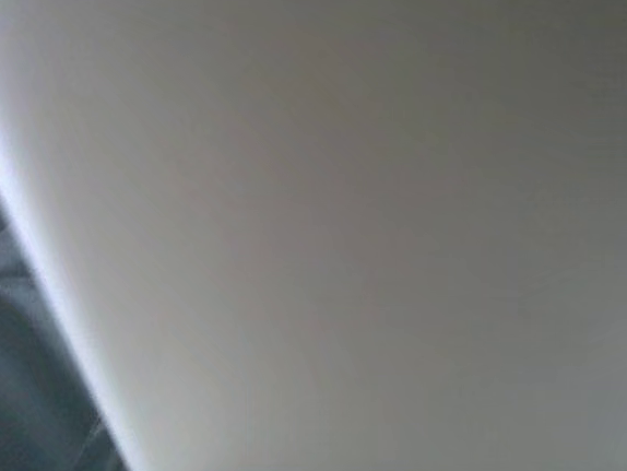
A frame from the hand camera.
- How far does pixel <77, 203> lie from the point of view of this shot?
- 0.039 meters
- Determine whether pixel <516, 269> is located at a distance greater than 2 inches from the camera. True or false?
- False
